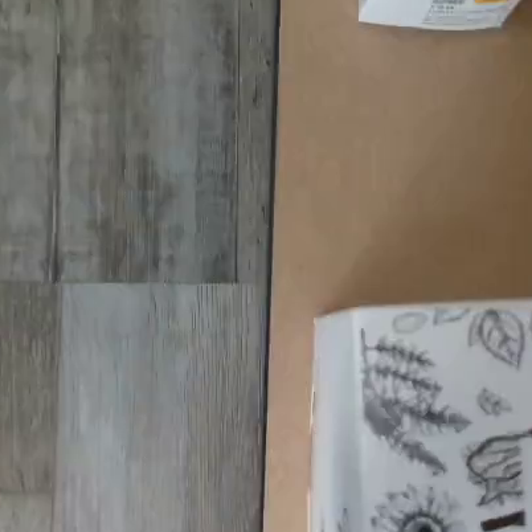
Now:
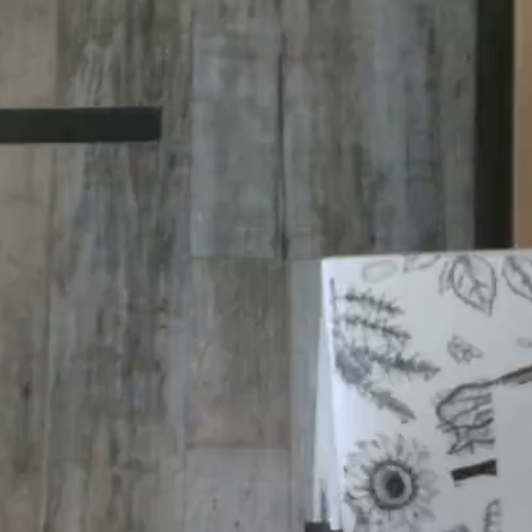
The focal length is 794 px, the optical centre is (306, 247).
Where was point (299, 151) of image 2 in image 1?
[77, 162]
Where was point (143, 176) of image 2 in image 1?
out of view
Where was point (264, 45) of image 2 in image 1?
[40, 45]
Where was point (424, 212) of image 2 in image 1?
[215, 230]
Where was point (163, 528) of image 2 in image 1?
out of view
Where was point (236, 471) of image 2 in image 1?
out of view
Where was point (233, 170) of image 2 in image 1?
[1, 182]
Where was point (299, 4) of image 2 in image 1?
[82, 0]
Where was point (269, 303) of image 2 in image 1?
[36, 332]
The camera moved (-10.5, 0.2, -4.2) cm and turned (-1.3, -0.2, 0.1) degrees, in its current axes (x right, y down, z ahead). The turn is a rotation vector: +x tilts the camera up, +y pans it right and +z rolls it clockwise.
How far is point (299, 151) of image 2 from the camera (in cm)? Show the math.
In image 1: (77, 162)
Lens distortion: small
With the camera's turn undone = (77, 162) rotated by (1.3, 0.2, -0.1) degrees = (79, 144)
Shift in x = 79 - 299 = -220 px
Pixels from centre = 79 - 306 = -227 px
Depth = (focal length × move right - pixels from centre × move ahead) / shift = (794 × (-10.5) - (-227) × (-4.2)) / (-220) = (-8337 - 953.4) / (-220) = -9290.4 / (-220) = 42.2 cm
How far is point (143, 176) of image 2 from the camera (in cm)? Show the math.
In image 1: out of view, so can't triangulate
Depth by eye ≈ 42.2 cm
